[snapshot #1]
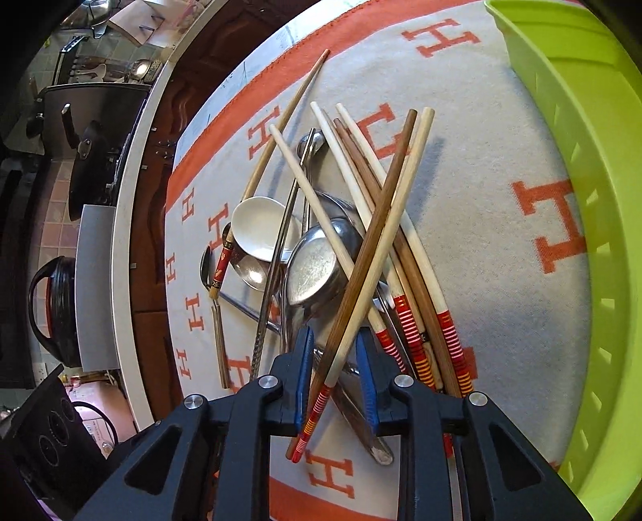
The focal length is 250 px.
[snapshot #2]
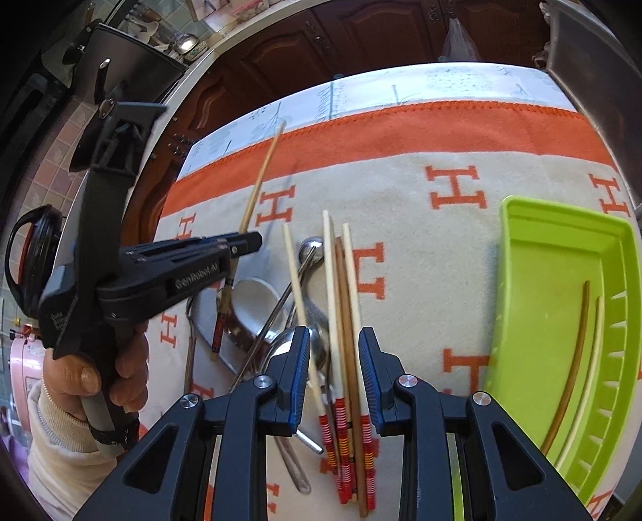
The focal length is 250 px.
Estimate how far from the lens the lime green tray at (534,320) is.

4.9 in

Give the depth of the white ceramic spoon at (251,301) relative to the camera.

7.9 in

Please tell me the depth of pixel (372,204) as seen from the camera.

7.9 in

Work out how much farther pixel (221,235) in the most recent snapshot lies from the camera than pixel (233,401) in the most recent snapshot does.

4.9 in

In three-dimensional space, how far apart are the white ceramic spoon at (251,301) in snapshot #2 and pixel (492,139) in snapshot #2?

10.4 in

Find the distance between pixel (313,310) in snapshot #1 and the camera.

5.3 in

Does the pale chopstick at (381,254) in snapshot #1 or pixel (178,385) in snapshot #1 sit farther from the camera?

pixel (178,385) in snapshot #1

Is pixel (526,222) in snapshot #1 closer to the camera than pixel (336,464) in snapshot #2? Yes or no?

yes

